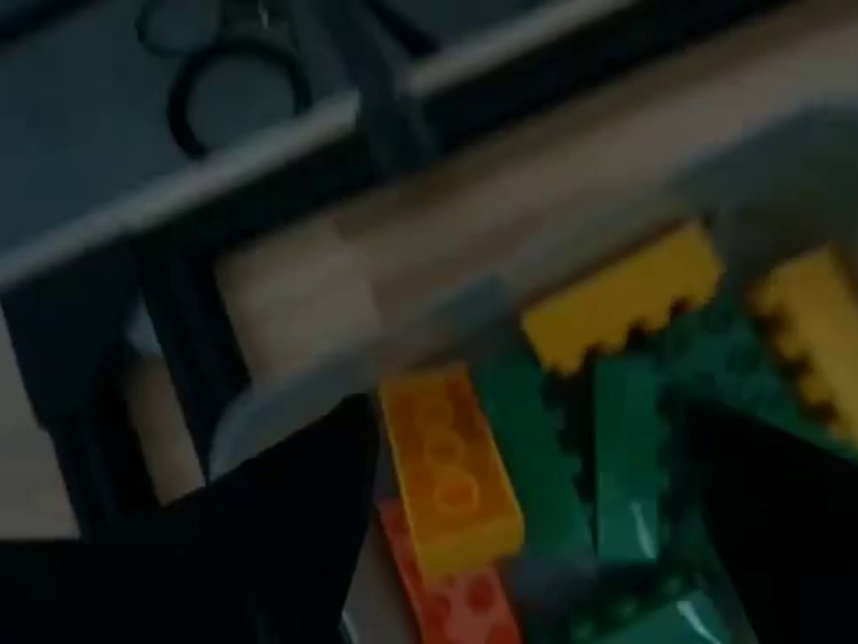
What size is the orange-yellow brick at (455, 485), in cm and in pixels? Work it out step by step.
True size ≈ 6.3 cm
Opposite edges: (426, 373), (477, 567)
Apparent size = sqrt((477 - 426)^2 + (567 - 373)^2) = 201 px
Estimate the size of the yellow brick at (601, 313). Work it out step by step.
True size ≈ 6.3 cm
Opposite edges: (535, 348), (714, 254)
Apparent size = sqrt((714 - 535)^2 + (348 - 254)^2) = 202 px
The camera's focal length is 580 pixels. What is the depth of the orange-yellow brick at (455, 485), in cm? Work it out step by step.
Distance from the camera = focal length * true size / apparent size = 580 * 6.3 / 201 = 18.2 cm
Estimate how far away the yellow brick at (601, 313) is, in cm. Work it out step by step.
Distance from the camera = focal length * true size / apparent size = 580 * 6.3 / 202 = 18.1 cm
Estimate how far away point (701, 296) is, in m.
0.181
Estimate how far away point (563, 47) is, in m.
0.215
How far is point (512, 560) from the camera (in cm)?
19.9
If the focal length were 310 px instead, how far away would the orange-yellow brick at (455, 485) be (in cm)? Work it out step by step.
Distance from the camera = focal length * true size / apparent size = 310 * 6.3 / 201 = 9.7 cm
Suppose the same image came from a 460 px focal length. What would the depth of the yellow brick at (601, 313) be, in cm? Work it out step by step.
Distance from the camera = focal length * true size / apparent size = 460 * 6.3 / 202 = 14.3 cm
